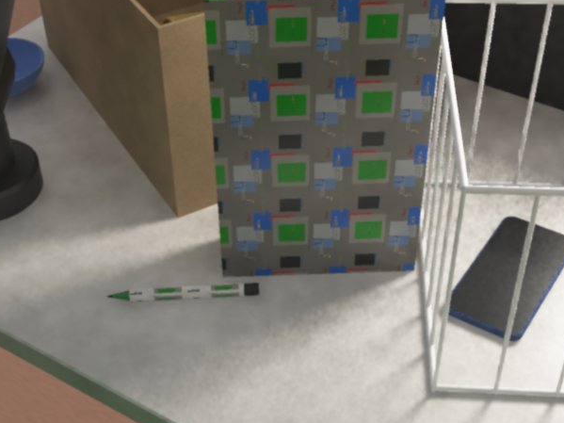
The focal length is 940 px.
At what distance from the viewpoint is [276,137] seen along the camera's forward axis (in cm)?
78.8

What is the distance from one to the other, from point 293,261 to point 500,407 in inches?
9.06

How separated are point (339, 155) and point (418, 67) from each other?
10.5 centimetres

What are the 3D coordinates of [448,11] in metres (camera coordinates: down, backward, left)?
(-0.231, -1.085, -0.192)

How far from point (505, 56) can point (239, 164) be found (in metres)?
0.430

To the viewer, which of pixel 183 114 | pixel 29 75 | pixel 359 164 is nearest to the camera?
pixel 359 164

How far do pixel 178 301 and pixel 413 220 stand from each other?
0.230 meters

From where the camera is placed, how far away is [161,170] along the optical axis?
3.127ft

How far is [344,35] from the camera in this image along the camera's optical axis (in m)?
0.727

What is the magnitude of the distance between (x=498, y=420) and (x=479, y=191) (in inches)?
8.79

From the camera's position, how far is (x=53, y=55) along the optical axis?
1.207m

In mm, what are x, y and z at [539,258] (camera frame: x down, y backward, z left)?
(45, -898, -245)

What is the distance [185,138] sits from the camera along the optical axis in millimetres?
903

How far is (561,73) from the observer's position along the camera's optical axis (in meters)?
1.056

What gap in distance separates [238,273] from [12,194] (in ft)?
0.823

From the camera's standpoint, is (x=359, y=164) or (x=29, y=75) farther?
(x=29, y=75)

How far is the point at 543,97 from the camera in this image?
1.100 meters

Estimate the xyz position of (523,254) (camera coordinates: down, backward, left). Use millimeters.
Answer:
(31, -682, -175)

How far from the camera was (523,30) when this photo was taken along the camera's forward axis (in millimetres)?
1042

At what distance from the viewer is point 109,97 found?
103.6 centimetres

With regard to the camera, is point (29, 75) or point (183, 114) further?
point (29, 75)

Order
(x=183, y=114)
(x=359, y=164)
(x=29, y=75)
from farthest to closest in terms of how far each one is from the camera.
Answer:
(x=29, y=75)
(x=183, y=114)
(x=359, y=164)
